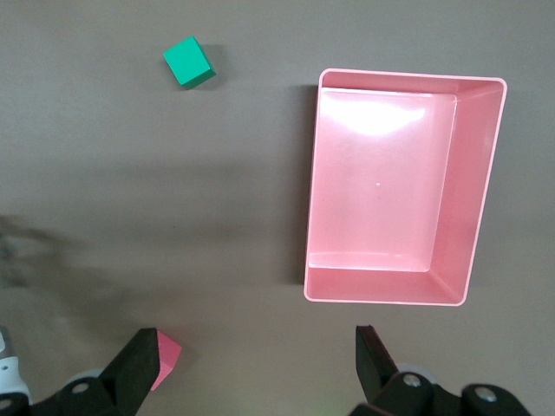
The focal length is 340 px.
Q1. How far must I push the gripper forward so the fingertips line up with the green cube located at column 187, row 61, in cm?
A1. 31.9 cm

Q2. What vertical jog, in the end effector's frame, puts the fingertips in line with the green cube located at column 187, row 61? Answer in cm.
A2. up 22.6 cm

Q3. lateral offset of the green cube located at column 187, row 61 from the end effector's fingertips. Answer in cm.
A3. left 11.1 cm

